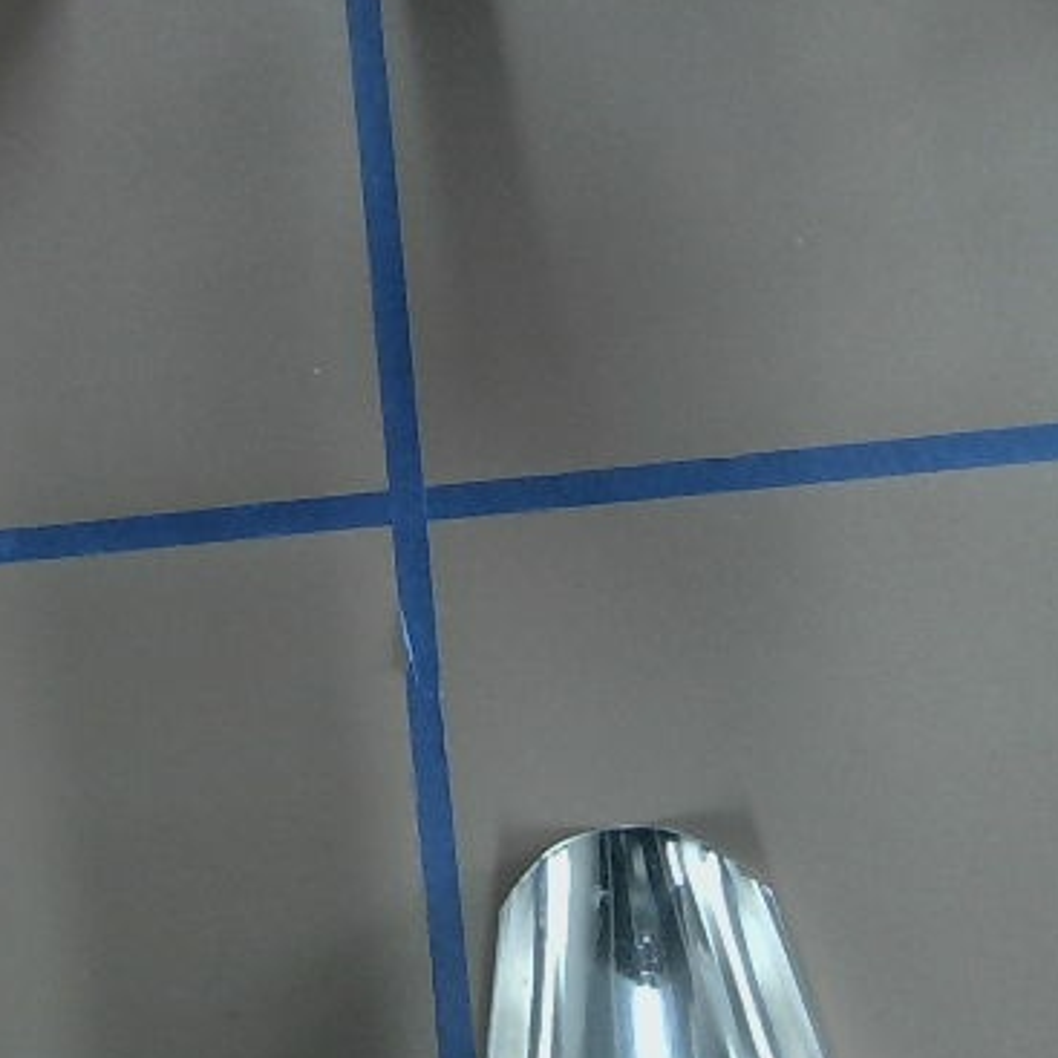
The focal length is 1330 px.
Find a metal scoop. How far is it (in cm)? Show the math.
Location: (658, 1027)
Edge pixels: (491, 1006), (808, 1006)
Size in pixels = 808 - 491 = 317 px
Real size: about 8.3 cm
Distance from the camera = focal length * real size / size in pixels = 1330 * 8.3 / 317 = 34.8 cm
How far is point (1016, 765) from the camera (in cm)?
36.0
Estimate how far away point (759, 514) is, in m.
0.370
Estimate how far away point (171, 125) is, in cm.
39.3
